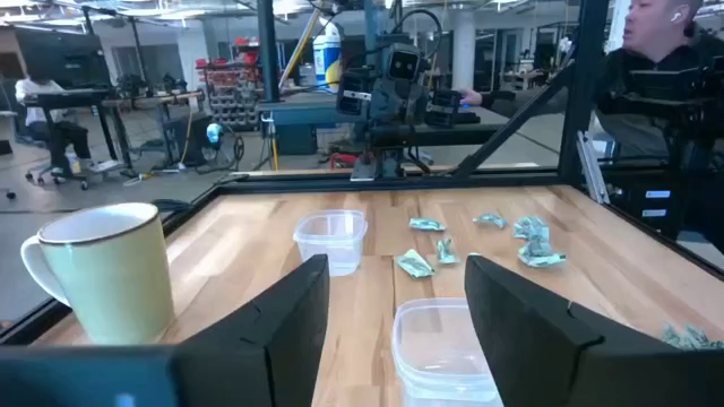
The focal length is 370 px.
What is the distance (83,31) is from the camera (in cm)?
304.2

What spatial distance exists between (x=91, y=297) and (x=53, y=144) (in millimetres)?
3519

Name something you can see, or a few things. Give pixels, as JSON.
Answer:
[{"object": "person", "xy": [662, 45]}]

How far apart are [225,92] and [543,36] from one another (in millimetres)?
2595

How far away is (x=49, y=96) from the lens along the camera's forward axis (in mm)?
2714

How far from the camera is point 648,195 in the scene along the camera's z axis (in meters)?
0.705

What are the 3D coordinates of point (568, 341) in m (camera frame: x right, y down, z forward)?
(0.034, 0.022, 0.060)

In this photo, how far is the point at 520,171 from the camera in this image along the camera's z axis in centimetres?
64.4

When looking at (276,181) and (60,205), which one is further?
(60,205)

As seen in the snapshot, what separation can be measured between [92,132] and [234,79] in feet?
4.753

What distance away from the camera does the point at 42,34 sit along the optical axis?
2611mm

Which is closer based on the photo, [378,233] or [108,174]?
[378,233]

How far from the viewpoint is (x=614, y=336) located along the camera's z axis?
0.061 metres

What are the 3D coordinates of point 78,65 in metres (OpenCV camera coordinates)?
(-2.241, -1.111, 2.830)

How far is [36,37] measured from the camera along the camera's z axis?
2.582m

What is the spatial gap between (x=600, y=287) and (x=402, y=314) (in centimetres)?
18.4

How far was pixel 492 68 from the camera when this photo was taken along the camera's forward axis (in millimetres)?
2877

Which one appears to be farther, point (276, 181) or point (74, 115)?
point (74, 115)
